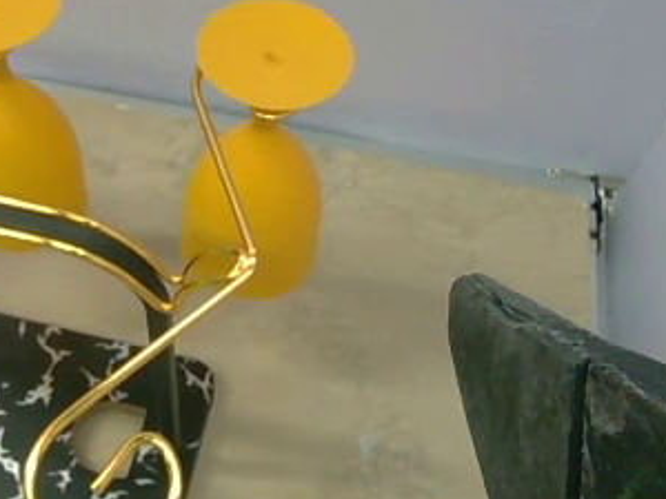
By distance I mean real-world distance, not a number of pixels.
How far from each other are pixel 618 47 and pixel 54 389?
0.48m

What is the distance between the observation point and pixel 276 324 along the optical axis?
2.177ft

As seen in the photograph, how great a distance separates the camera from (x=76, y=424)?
58.3 centimetres

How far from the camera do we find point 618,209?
796 millimetres

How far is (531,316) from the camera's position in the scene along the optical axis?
0.413 ft

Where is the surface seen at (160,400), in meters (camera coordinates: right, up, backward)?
(-0.116, -0.102, -0.583)

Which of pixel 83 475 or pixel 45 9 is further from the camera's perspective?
pixel 83 475

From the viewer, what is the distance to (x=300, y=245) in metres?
0.50

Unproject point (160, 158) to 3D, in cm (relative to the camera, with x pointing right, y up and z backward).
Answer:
(-14.7, 7.7, -72.9)

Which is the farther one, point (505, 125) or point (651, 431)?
point (505, 125)

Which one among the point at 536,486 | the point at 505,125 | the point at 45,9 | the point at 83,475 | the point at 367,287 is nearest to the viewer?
the point at 536,486

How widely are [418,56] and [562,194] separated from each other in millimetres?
174

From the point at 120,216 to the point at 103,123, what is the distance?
0.10m

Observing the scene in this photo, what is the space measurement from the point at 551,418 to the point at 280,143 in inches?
14.12

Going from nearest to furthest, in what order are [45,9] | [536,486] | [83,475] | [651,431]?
[651,431]
[536,486]
[45,9]
[83,475]

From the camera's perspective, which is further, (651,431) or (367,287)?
(367,287)

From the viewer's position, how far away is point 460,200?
750 millimetres

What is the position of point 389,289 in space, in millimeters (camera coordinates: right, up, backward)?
(42, -30, -696)

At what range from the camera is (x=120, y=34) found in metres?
0.72

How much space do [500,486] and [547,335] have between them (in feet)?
0.10

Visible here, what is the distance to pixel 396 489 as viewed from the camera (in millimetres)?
613

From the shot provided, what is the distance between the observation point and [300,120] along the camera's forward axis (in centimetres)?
77.9

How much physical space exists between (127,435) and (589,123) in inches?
17.70
